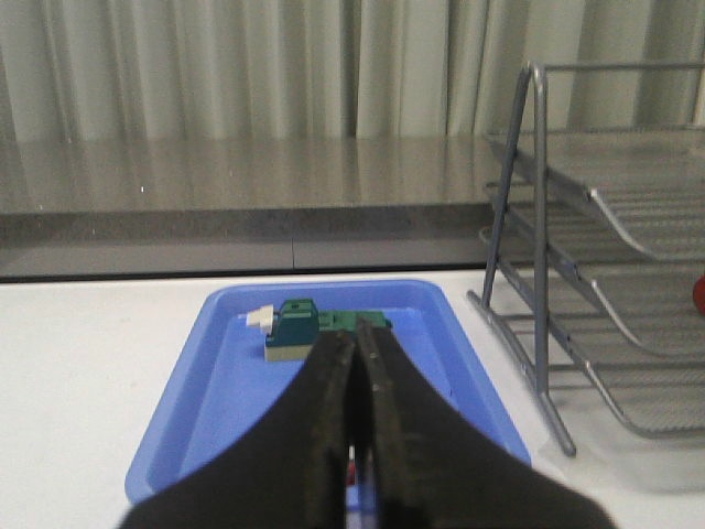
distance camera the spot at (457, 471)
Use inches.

It's roughly 2.6 inches from the lens.

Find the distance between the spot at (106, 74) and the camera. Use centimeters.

Somewhere near 119.5 centimeters.

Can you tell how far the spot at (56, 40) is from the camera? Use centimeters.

Its depth is about 116.3 centimeters.

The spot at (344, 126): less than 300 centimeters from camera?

Yes

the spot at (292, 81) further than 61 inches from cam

No

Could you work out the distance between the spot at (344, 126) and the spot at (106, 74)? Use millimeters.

533 millimeters or so.

